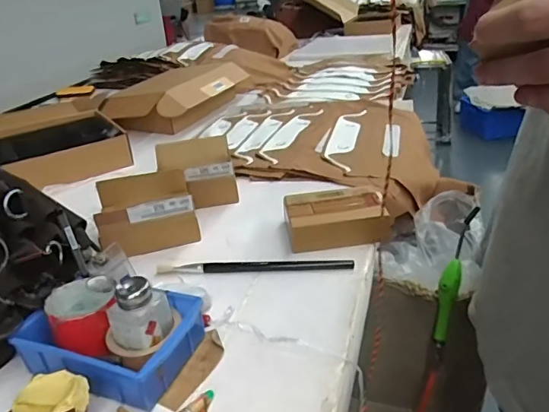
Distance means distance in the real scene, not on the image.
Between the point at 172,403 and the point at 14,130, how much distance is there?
3.223ft

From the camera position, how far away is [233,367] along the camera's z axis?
549mm

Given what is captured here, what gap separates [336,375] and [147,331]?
0.220 m

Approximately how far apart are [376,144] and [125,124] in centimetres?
64.9

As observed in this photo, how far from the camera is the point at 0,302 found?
0.543 m

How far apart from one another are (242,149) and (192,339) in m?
0.608

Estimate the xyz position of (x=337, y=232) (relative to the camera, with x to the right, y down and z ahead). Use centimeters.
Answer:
(10.3, 4.4, 75.8)

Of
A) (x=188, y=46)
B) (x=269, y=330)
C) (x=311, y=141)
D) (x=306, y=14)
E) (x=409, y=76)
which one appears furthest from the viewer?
(x=306, y=14)

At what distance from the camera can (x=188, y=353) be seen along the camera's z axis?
0.561 metres

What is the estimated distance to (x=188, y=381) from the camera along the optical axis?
0.542 metres

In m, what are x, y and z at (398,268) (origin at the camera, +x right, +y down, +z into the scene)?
(0.212, 0.107, 0.797)

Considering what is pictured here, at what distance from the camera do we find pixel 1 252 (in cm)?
54.4

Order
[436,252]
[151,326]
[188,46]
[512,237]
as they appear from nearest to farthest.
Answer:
[512,237]
[151,326]
[436,252]
[188,46]

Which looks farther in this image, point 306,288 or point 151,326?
point 306,288

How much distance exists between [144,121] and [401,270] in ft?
2.583

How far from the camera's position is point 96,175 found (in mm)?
1054

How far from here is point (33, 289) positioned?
0.585 metres

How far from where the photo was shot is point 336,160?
1020mm

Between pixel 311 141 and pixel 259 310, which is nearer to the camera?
pixel 259 310

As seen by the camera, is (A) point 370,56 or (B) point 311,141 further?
(A) point 370,56

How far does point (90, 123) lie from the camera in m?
1.199

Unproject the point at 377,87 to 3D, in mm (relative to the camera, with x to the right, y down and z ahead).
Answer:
(304, -352, 1376)

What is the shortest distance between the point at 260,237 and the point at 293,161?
0.265 metres
